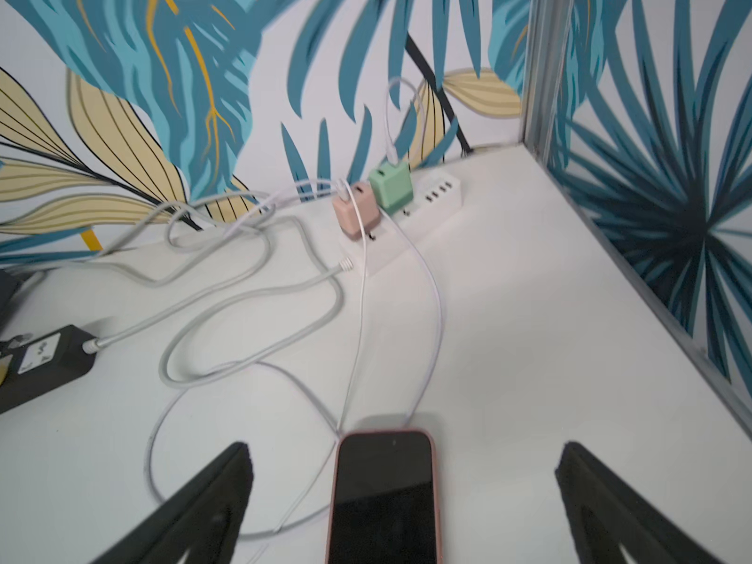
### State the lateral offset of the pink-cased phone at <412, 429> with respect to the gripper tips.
right: 0.5cm

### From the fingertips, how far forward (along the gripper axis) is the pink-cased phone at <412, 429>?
10.8cm

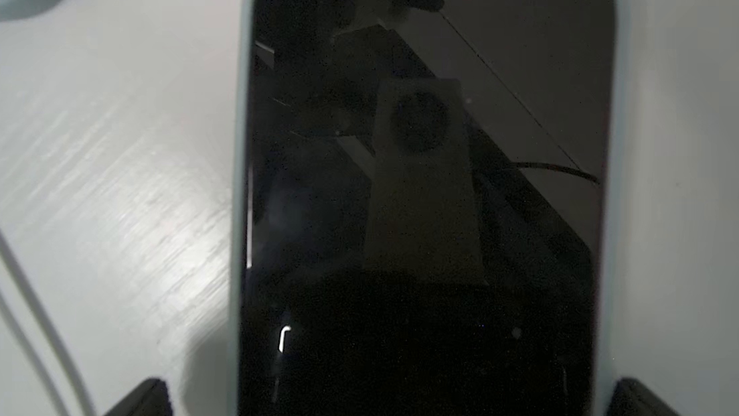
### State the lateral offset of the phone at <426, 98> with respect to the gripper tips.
right: 0.7cm

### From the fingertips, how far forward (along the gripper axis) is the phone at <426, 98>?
2.0cm

